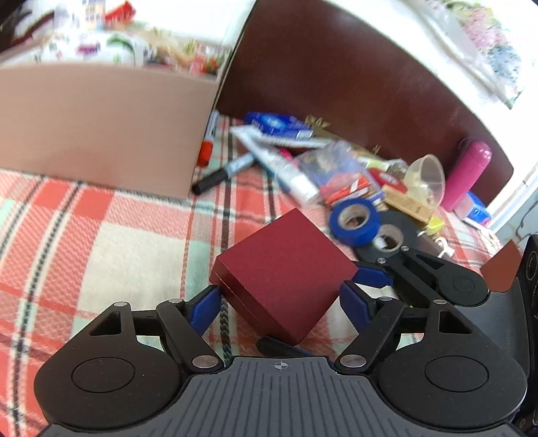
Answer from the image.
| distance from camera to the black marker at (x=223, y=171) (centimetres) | 25.9 |
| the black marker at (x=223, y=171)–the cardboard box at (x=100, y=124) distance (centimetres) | 13.8 |
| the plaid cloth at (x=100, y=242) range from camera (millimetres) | 163 |
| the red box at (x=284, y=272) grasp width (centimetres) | 6.8 |
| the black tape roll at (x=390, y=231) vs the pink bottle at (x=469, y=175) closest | black tape roll |
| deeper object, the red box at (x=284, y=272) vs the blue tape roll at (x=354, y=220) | blue tape roll |
